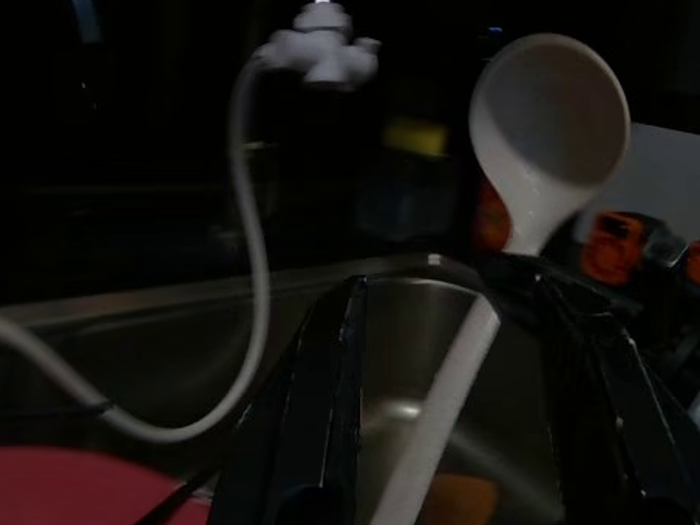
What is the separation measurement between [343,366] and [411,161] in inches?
26.79

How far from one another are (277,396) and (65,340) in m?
0.48

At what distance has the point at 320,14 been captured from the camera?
1.505ft

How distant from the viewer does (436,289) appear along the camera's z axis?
0.73m

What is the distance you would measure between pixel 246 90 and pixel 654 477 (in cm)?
48.4

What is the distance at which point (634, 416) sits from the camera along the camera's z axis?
0.07 metres

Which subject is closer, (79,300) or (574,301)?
(574,301)

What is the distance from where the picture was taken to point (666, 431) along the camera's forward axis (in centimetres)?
6.9

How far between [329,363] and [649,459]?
1.57 inches

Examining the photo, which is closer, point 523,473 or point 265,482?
point 265,482

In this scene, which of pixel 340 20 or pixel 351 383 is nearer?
pixel 351 383

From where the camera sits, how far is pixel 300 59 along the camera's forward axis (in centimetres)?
45.3

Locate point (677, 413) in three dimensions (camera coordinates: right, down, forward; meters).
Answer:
(0.039, 0.018, 0.071)

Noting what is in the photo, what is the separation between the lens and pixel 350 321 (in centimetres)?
9.2

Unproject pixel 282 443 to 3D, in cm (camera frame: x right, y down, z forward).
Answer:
(-0.8, 2.1, 7.2)

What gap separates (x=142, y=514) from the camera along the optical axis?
0.28m

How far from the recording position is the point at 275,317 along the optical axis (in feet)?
2.08
